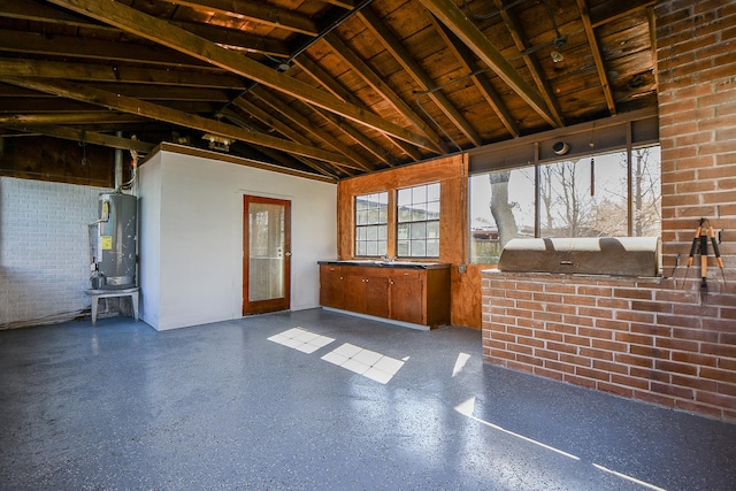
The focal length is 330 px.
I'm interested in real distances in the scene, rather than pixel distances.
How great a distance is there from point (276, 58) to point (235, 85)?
3.15 ft

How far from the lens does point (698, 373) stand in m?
2.34

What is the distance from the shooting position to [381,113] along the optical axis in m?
4.82

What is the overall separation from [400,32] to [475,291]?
3514 millimetres

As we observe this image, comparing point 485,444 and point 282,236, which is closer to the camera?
point 485,444

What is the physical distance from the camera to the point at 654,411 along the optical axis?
2.40m

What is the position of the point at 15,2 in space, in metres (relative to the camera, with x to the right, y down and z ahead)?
(-2.82, -1.94, 2.60)

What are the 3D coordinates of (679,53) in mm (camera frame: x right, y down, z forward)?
(2325, -1435, 2434)

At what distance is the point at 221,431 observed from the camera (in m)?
2.13

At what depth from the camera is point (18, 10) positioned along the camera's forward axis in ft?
8.60

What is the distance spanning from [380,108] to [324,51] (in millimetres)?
1130

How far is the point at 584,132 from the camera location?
157 inches

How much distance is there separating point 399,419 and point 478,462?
615mm

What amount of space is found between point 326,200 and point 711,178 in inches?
222

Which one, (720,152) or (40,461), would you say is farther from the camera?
(720,152)

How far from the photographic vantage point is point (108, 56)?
338 cm

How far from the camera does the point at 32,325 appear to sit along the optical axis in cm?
500

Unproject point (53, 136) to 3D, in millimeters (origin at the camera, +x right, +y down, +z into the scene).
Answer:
(-4746, -1649, 4914)

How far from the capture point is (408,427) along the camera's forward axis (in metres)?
2.19

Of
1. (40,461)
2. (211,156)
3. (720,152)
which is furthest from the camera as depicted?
(211,156)

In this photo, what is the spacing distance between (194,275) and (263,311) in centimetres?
137

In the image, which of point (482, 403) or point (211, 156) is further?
point (211, 156)

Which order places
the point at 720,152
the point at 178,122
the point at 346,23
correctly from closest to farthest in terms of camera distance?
the point at 720,152 → the point at 346,23 → the point at 178,122
